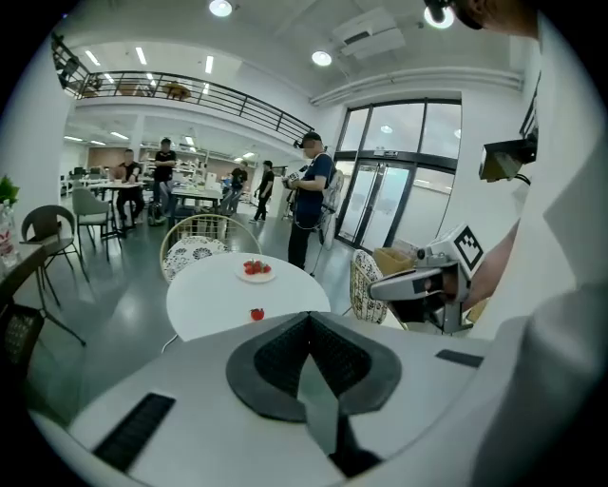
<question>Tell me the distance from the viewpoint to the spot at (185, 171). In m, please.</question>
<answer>About 3.061 metres.</answer>
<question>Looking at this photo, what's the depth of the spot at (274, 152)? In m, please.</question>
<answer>About 4.355 metres.</answer>
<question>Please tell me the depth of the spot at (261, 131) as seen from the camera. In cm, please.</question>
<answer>Its depth is about 350.4 centimetres.</answer>
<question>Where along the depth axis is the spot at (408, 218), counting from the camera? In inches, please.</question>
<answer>109.7 inches or so.</answer>
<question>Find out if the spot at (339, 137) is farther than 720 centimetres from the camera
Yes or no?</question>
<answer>no</answer>
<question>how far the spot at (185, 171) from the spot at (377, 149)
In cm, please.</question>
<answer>About 521.4 centimetres apart.</answer>
